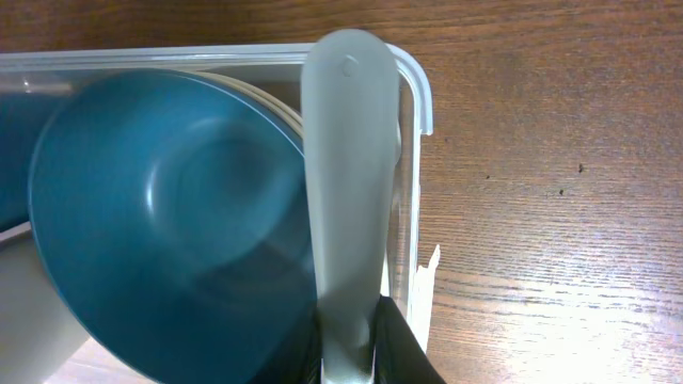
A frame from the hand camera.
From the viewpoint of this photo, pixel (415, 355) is 6 cm away.
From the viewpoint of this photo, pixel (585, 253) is 21 cm away.
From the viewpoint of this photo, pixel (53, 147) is 17 cm away.
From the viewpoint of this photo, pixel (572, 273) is 22 cm away.
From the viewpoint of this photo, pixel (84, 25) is 24 cm away.
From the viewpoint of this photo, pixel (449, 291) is 24 cm away.
